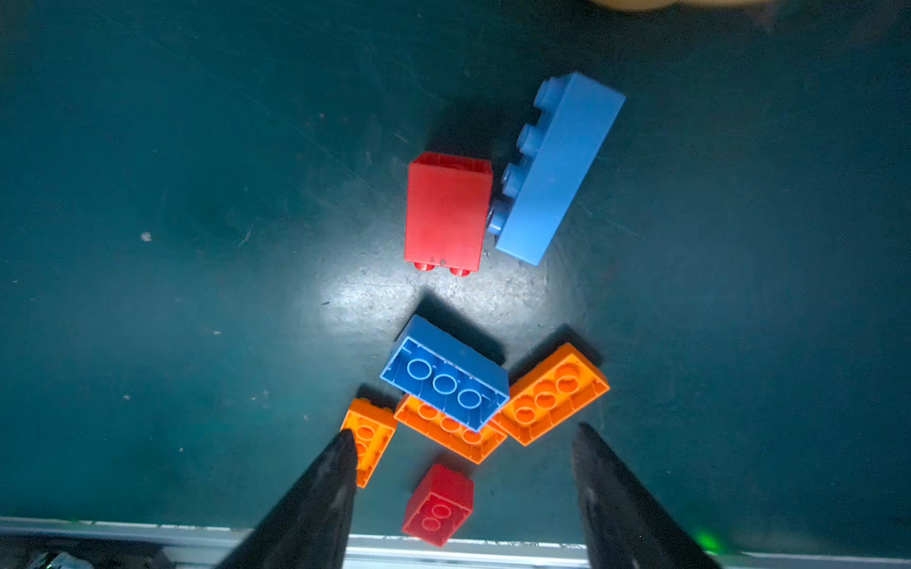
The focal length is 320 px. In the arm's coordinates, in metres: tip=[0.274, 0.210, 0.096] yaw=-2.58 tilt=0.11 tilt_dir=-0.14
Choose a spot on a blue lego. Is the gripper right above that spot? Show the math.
Blue lego: at (558, 145)
Where the gripper would land: (468, 305)
Error right in the image ≈ 0.030 m
Error up in the image ≈ 0.080 m
Image right, in the arm's axes = (cos(yaw), sin(yaw)) = (cos(-2.58), sin(-2.58)) = (-0.846, -0.533)
Image up, in the arm's axes = (-sin(yaw), cos(yaw)) = (0.533, -0.846)
Move = error right * image right + error up * image up = 0.030 * (-0.846, -0.533) + 0.080 * (0.533, -0.846) = (0.017, -0.084) m
Goal = tip + move = (0.274, 0.210) + (0.017, -0.084) = (0.291, 0.126) m
Length of the move = sqrt(0.017^2 + (-0.084)^2) = 0.086 m
Lined up (within 0.02 m)? 0.086 >= 0.02, so no
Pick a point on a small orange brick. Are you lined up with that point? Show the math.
Small orange brick: at (371, 423)
Where the gripper would land: (468, 305)
Error right in the image ≈ -0.059 m
Error up in the image ≈ -0.074 m
Image right, in the arm's axes = (cos(yaw), sin(yaw)) = (cos(-2.58), sin(-2.58)) = (-0.846, -0.533)
Image up, in the arm's axes = (-sin(yaw), cos(yaw)) = (0.533, -0.846)
Move = error right * image right + error up * image up = -0.059 * (-0.846, -0.533) + (-0.074) * (0.533, -0.846) = (0.010, 0.094) m
Goal = tip + move = (0.274, 0.210) + (0.010, 0.094) = (0.284, 0.304) m
Length of the move = sqrt(0.010^2 + 0.094^2) = 0.095 m
Lined up (within 0.02 m)? 0.095 >= 0.02, so no
